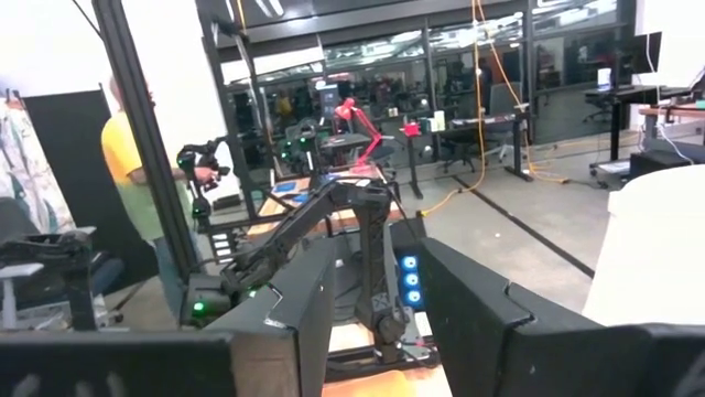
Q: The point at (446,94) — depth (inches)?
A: 186.2 inches
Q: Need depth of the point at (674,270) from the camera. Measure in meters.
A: 0.218 meters
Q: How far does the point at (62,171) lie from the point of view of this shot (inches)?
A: 109.3 inches
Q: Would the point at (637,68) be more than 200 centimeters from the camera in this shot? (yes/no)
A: Yes
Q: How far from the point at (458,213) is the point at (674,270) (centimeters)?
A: 370.0 centimeters
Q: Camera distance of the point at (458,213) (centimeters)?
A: 379.2 centimeters
